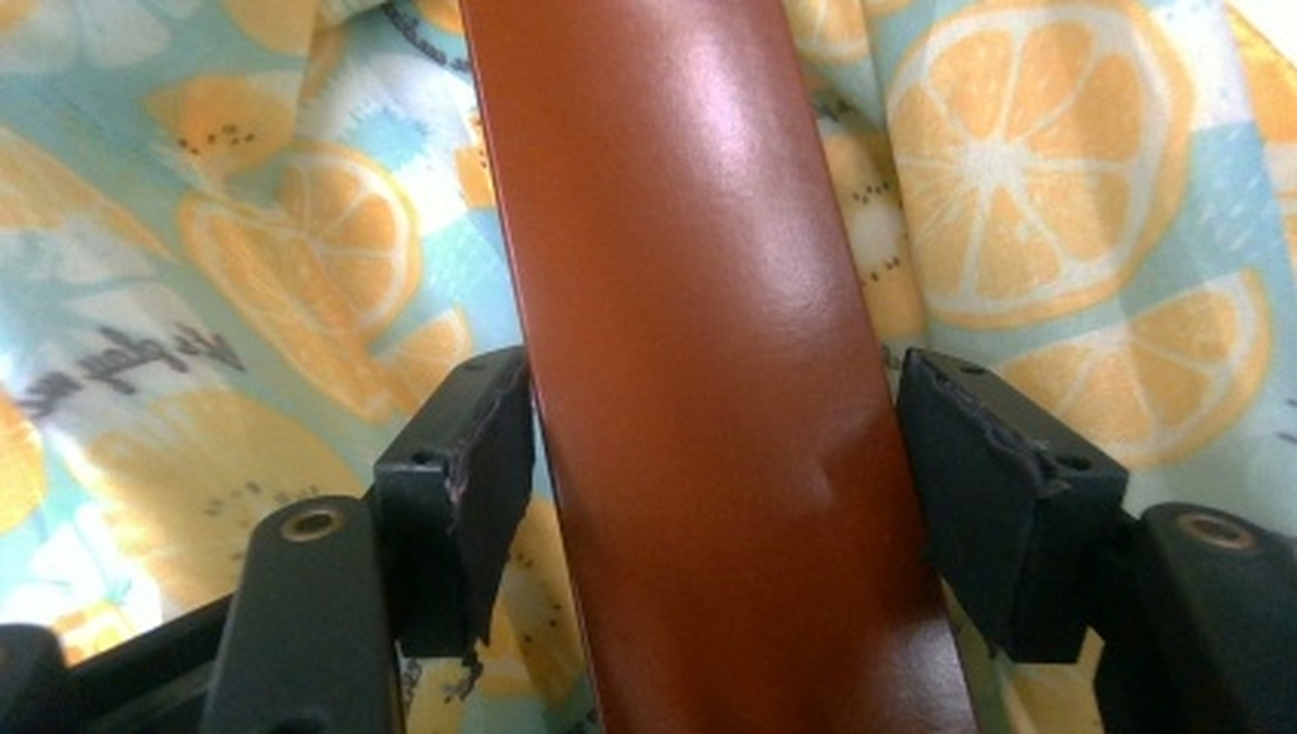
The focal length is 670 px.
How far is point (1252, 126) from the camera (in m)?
0.079
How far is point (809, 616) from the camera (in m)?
0.086
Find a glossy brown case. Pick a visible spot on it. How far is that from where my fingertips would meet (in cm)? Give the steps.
Where the fingertips would meet: at (699, 405), depth: about 11.2 cm
Glossy brown case: at (720, 399), depth: about 9.0 cm
Forward = object depth - fingertip depth = 9.0 - 11.2 = -2.2 cm
Right of the fingertips: about 0.1 cm
Down from the fingertips: about -0.2 cm
Straight-line distance = sqrt(forward^2 + right^2 + down^2) = sqrt((-2.2)^2 + 0.1^2 + (-0.2)^2) = 2.2 cm
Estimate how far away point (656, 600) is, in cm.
8.8
